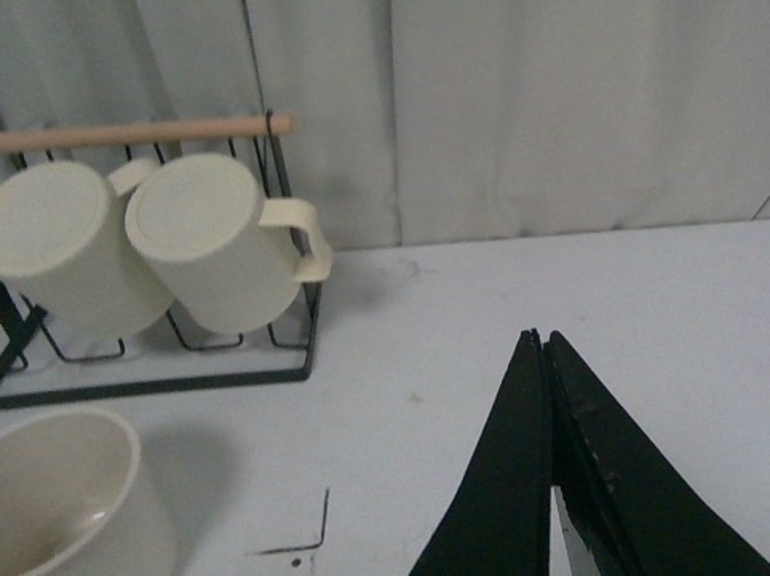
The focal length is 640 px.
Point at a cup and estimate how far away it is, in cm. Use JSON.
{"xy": [205, 228], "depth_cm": 35.1}
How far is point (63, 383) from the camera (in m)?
0.450
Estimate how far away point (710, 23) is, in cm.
46.1
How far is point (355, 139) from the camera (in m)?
0.494
